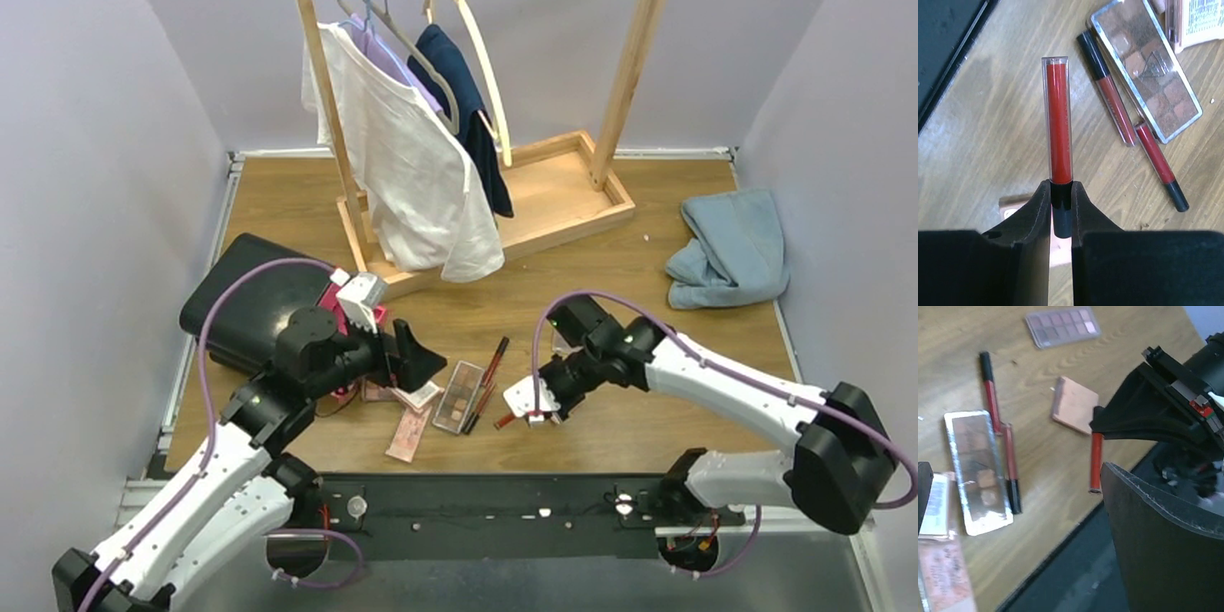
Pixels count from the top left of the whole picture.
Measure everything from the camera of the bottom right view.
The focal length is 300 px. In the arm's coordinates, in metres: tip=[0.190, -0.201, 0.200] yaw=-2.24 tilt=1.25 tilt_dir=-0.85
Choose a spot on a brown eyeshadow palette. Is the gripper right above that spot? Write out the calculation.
Brown eyeshadow palette: at (977, 471)
Where the gripper would land: (937, 500)
Offset right in the image ≈ 0.043 m
Offset up in the image ≈ 0.033 m
Image right, in the arm's axes = (cos(yaw), sin(yaw)) = (cos(-2.24), sin(-2.24)) = (-0.620, -0.784)
Image up, in the arm's axes = (-sin(yaw), cos(yaw)) = (0.784, -0.620)
Move = offset right × image right + offset up × image up = 0.043 × (-0.620, -0.784) + 0.033 × (0.784, -0.620) = (-0.001, -0.054) m
New position = tip + move = (0.190, -0.201) + (-0.001, -0.054) = (0.189, -0.255) m
Length of the move = √((-0.001)² + (-0.054)²) = 0.054 m
Lined up (within 0.02 m)? 0.054 ≥ 0.02, so no
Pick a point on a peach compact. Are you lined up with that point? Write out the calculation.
Peach compact: at (1074, 404)
Where the gripper would land: (937, 500)
Offset right in the image ≈ 0.173 m
Offset up in the image ≈ 0.139 m
Image right, in the arm's axes = (cos(yaw), sin(yaw)) = (cos(-2.24), sin(-2.24)) = (-0.620, -0.784)
Image up, in the arm's axes = (-sin(yaw), cos(yaw)) = (0.784, -0.620)
Move = offset right × image right + offset up × image up = 0.173 × (-0.620, -0.784) + 0.139 × (0.784, -0.620) = (0.002, -0.222) m
New position = tip + move = (0.190, -0.201) + (0.002, -0.222) = (0.192, -0.423) m
Length of the move = √(0.002² + (-0.222)²) = 0.222 m
Lined up (within 0.02 m)? 0.222 ≥ 0.02, so no
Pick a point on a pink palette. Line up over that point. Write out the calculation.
Pink palette: at (1062, 326)
Where the gripper would land: (937, 500)
Offset right in the image ≈ 0.161 m
Offset up in the image ≈ 0.262 m
Image right, in the arm's axes = (cos(yaw), sin(yaw)) = (cos(-2.24), sin(-2.24)) = (-0.620, -0.784)
Image up, in the arm's axes = (-sin(yaw), cos(yaw)) = (0.784, -0.620)
Move = offset right × image right + offset up × image up = 0.161 × (-0.620, -0.784) + 0.262 × (0.784, -0.620) = (0.106, -0.289) m
New position = tip + move = (0.190, -0.201) + (0.106, -0.289) = (0.296, -0.490) m
Length of the move = √(0.106² + (-0.289)²) = 0.308 m
Lined up before moving (within 0.02 m)? 0.308 ≥ 0.02, so no
